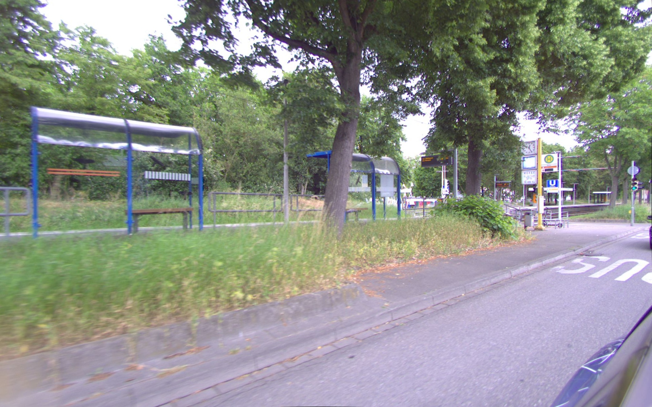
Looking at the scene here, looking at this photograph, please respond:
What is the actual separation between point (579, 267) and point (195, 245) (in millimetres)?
8407

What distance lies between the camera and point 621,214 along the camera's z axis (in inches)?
1058

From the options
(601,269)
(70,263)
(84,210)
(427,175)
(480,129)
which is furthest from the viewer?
(427,175)

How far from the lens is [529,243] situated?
11.3 m

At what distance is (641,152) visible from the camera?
27698 mm

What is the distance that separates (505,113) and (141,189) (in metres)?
17.8

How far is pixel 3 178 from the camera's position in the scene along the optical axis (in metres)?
15.6

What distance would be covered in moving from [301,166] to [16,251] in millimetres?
21277

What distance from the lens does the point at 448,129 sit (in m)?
11.0

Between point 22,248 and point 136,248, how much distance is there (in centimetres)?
151

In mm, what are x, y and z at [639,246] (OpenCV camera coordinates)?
(10743, 1532, 11402)

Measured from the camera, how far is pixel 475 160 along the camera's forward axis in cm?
1296

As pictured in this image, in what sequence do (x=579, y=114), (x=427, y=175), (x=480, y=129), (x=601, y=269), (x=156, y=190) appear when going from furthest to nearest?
(x=427, y=175)
(x=579, y=114)
(x=156, y=190)
(x=480, y=129)
(x=601, y=269)

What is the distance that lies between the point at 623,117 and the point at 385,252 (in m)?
29.8

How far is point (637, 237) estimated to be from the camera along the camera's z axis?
47.2 ft

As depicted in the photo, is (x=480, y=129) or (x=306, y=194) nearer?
(x=306, y=194)

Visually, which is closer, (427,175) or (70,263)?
(70,263)

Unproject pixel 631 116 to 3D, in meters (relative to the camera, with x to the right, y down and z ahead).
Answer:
(22.47, -5.80, 24.46)

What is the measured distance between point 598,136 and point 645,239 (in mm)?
18096

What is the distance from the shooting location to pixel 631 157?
1105 inches

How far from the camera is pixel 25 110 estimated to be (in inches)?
599

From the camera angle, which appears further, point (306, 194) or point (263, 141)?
point (263, 141)

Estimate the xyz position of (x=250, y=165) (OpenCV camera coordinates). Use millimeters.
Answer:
(-4858, -2244, 22930)
